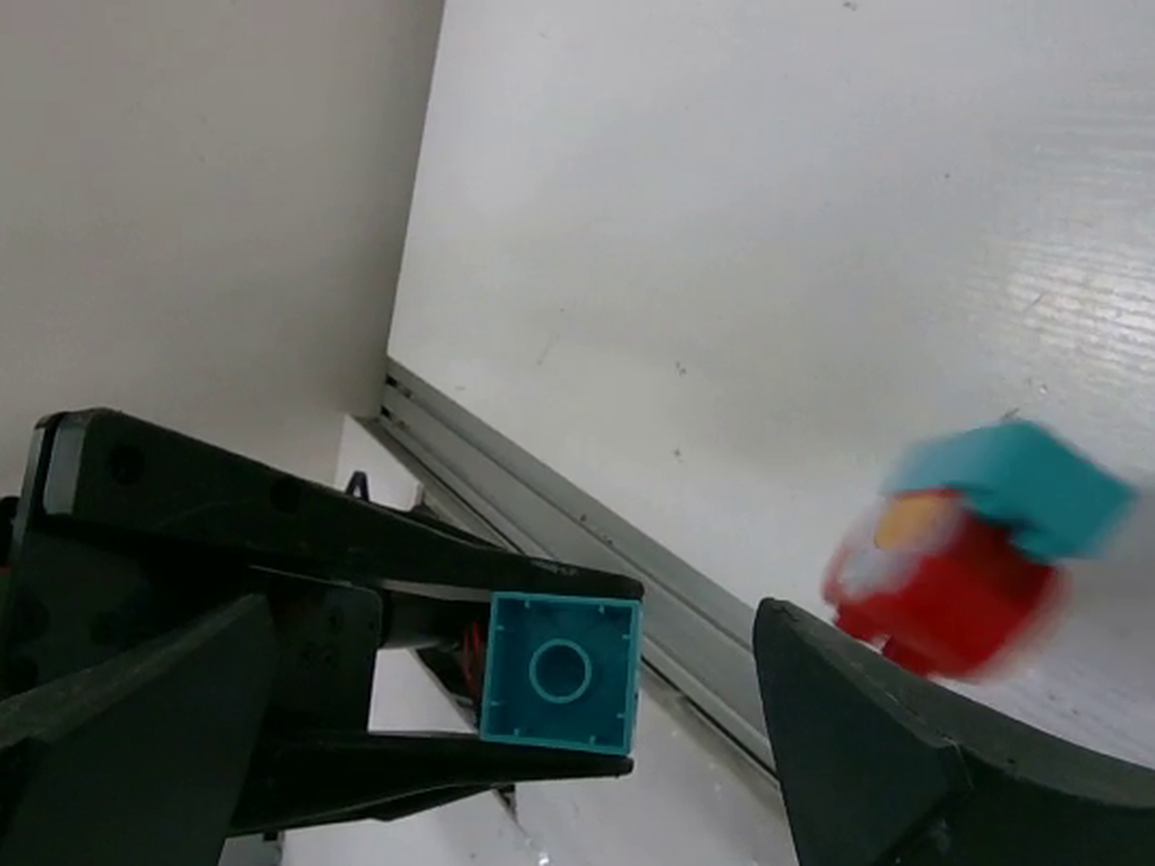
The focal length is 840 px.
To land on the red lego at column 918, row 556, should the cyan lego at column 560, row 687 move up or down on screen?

up

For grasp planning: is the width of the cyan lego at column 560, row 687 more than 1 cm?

yes

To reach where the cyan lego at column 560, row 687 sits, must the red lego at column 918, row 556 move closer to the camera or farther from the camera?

closer

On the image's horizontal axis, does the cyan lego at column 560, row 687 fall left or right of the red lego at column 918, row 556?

left

